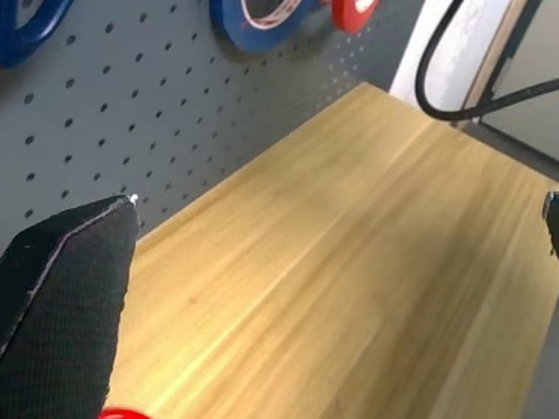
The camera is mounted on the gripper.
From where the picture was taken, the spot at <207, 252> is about 0.43 m away.
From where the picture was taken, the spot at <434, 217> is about 0.53 m away.
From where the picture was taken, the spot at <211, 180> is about 0.48 m away.
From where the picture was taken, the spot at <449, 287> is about 0.47 m away.
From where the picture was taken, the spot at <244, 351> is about 0.38 m away.
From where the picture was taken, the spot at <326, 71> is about 0.60 m away.
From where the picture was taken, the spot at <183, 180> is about 0.45 m away.
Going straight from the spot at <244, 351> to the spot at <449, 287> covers 0.18 m.
